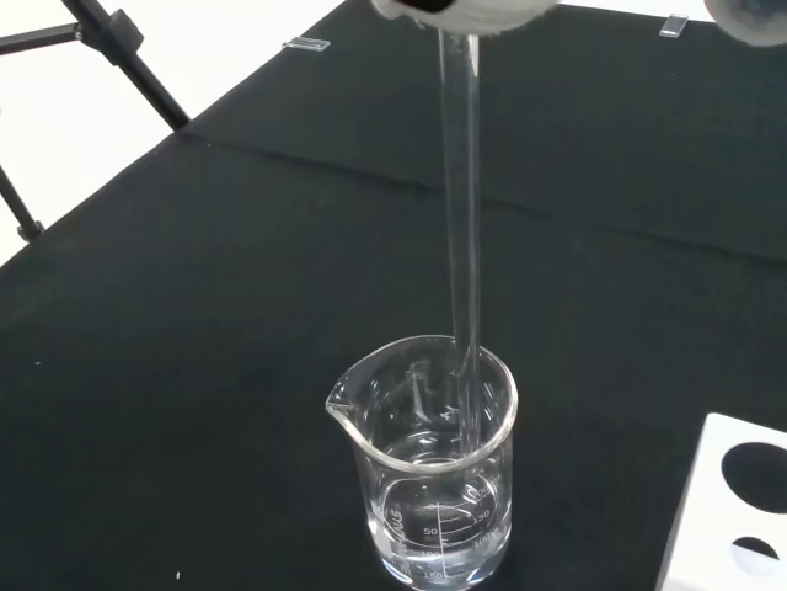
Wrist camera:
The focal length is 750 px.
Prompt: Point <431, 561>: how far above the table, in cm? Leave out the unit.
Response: 2.7

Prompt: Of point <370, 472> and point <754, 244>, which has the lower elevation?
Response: point <754, 244>

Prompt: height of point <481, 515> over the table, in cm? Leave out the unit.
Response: 4.8

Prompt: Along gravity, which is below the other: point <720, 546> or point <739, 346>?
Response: point <739, 346>

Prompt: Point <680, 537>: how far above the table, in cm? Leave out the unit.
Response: 8.8

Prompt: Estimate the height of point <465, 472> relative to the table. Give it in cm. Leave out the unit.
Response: 8.4

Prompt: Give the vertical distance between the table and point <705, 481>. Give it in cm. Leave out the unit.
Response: 8.8

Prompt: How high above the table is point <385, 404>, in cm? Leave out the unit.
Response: 6.9

